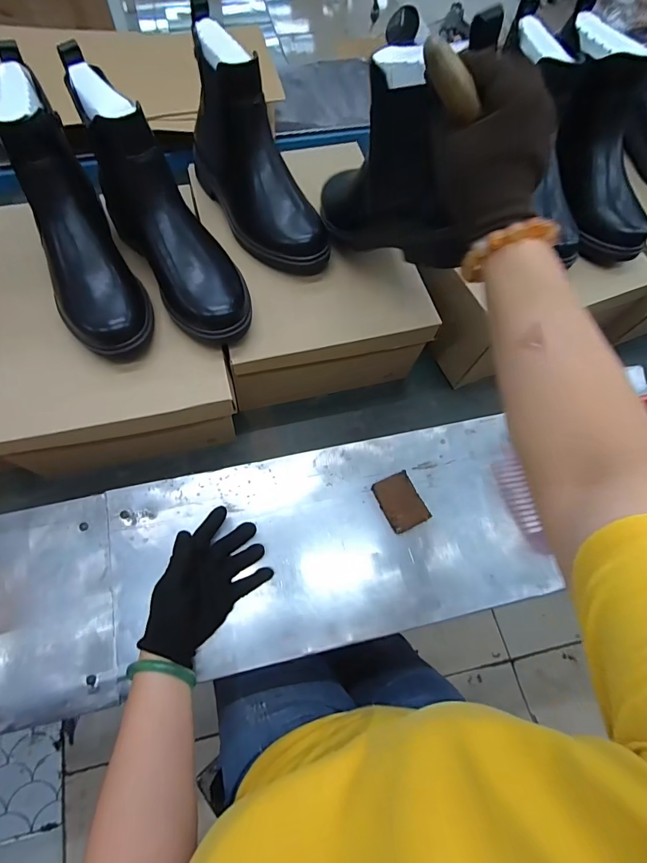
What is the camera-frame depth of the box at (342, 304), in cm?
56.1
